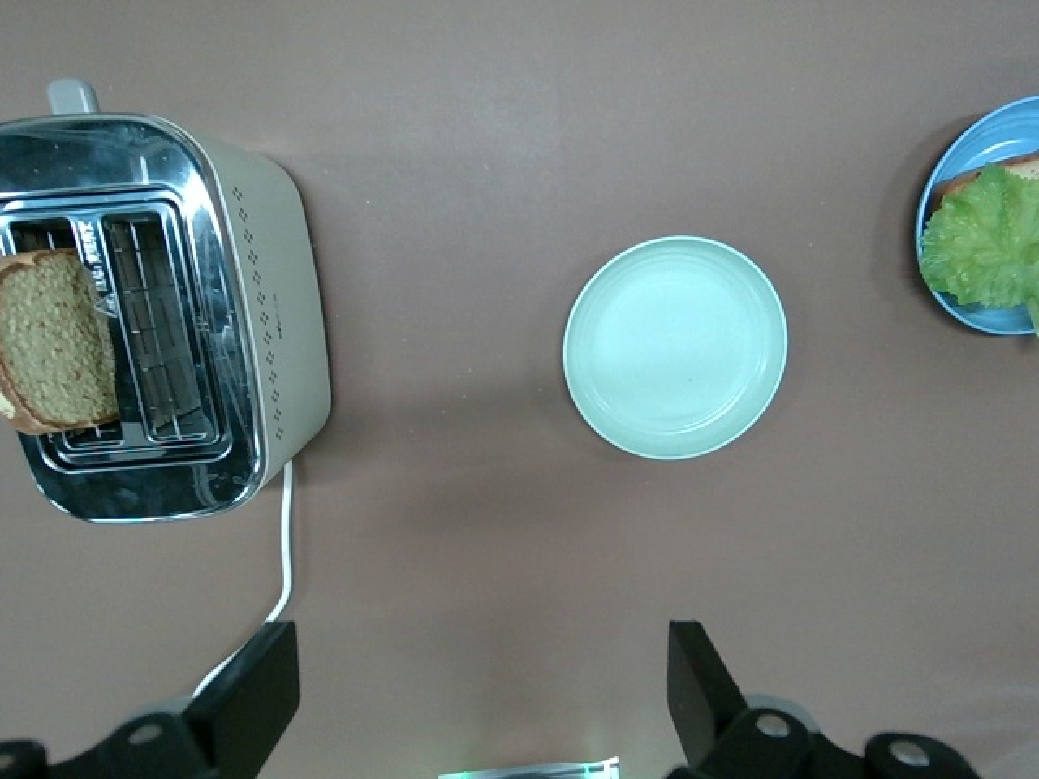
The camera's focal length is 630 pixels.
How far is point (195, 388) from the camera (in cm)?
40.5
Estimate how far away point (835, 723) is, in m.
0.671
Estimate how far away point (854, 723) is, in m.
0.672
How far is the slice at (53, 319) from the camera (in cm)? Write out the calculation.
Actual size ≈ 10.7 cm
Edge pixels: (49, 251), (60, 432)
Apparent size = sqrt((60 - 49)^2 + (432 - 251)^2) = 181 px
Distance = focal length * actual size / apparent size = 630 * 10.7 / 181 = 37.2 cm
